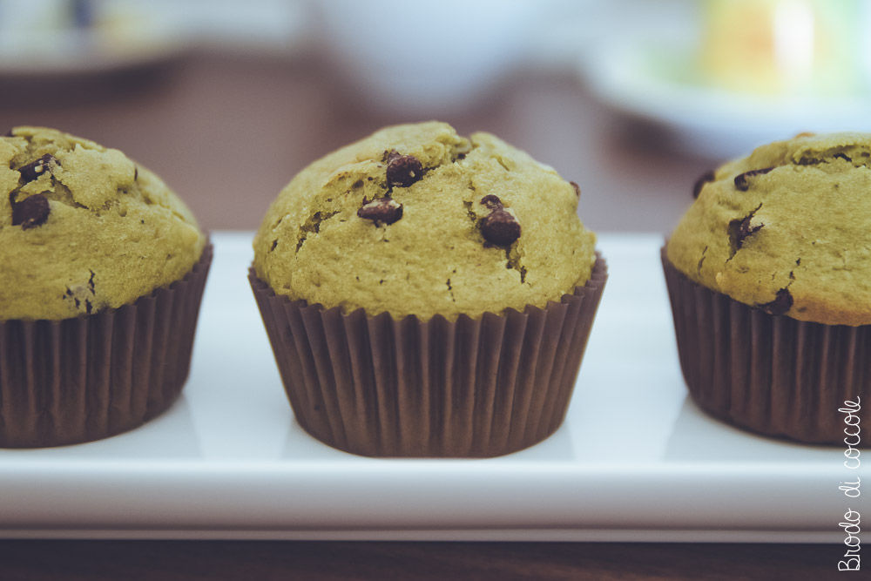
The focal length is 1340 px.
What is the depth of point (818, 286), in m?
0.254
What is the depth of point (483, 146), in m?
0.275
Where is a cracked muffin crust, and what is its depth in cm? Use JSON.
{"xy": [424, 226], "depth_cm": 25.6}
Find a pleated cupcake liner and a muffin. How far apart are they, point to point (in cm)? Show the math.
Pleated cupcake liner: at (429, 373), depth: about 25.7 cm
Muffin: at (428, 294), depth: about 25.2 cm
Difference in the image plane: about 1.5 cm
Depth difference = 25.7 - 25.2 = 0.5 cm
Total distance = sqrt(difference in the image plane^2 + depth difference^2) = sqrt(1.5^2 + 0.5^2) = 1.6 cm
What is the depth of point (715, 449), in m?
0.265
